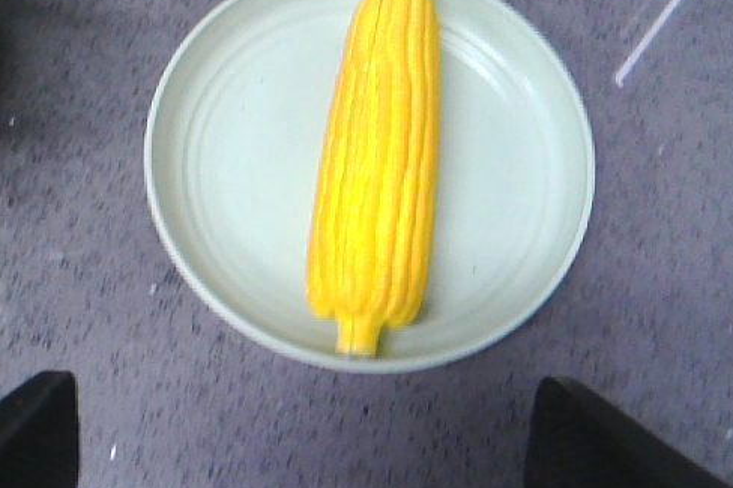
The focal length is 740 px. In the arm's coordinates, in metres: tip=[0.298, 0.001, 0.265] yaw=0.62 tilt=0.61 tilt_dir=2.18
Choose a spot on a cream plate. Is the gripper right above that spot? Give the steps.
Cream plate: at (242, 99)
Going straight down, the gripper lands at: (297, 429)
Gap right in the image ≈ -0.028 m
Gap up in the image ≈ 0.150 m
Image right, in the arm's axes = (cos(yaw), sin(yaw)) = (cos(0.62), sin(0.62)) = (0.814, 0.581)
Image up, in the arm's axes = (-sin(yaw), cos(yaw)) = (-0.581, 0.814)
Move = gap right × image right + gap up × image up = -0.028 × (0.814, 0.581) + 0.150 × (-0.581, 0.814) = (-0.110, 0.106) m
Goal = tip + move = (0.298, 0.001) + (-0.110, 0.106) = (0.188, 0.107) m
Length of the move = √((-0.110)² + 0.106²) = 0.153 m
Lined up (within 0.02 m)? 0.153 ≥ 0.02, so no
